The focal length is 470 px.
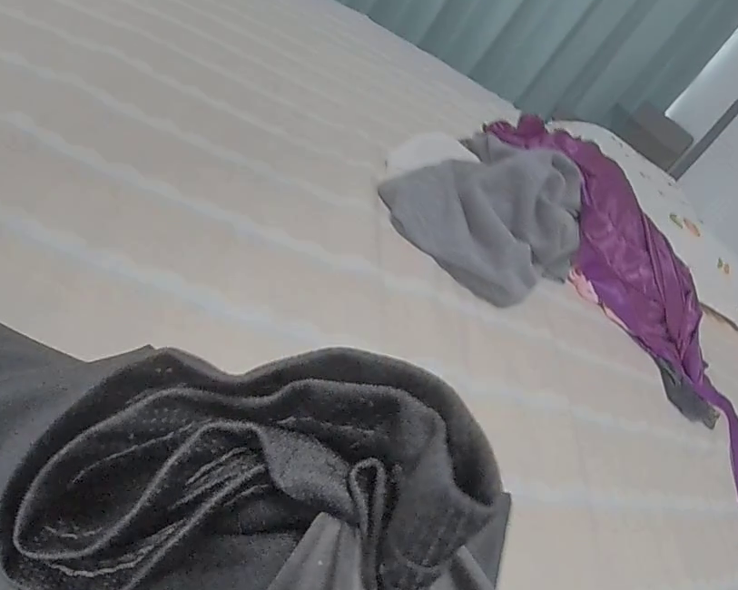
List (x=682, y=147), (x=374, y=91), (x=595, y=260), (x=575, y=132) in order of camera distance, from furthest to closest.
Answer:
(x=682, y=147) → (x=575, y=132) → (x=374, y=91) → (x=595, y=260)

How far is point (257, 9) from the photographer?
2.266 feet

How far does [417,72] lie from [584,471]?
0.840 meters

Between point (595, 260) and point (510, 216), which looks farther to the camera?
point (595, 260)

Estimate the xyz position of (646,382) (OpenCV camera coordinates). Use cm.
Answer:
(30.0, 9.7, 46.2)

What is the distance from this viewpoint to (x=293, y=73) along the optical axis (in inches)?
21.66

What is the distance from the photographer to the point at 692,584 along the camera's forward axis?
0.279 meters

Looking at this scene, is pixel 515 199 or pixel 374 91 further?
pixel 374 91

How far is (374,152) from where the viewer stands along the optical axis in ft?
1.635

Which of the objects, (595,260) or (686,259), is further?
(686,259)

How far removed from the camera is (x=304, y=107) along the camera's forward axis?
49.2cm

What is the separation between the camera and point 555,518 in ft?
0.878

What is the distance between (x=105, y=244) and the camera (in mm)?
240

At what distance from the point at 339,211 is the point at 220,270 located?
5.36 inches

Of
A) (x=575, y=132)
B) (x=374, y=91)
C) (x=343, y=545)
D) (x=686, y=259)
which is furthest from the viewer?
(x=575, y=132)

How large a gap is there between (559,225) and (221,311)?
299 millimetres

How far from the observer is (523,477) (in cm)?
28.0

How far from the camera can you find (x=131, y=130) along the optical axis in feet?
1.033

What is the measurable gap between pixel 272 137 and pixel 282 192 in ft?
0.276

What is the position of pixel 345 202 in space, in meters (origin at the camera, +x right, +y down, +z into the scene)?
(-0.020, -0.078, 0.393)

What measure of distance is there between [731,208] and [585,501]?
119.8 cm

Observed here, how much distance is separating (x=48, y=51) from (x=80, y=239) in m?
0.230

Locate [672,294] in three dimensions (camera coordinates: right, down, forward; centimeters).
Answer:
(37.2, 0.2, 51.7)
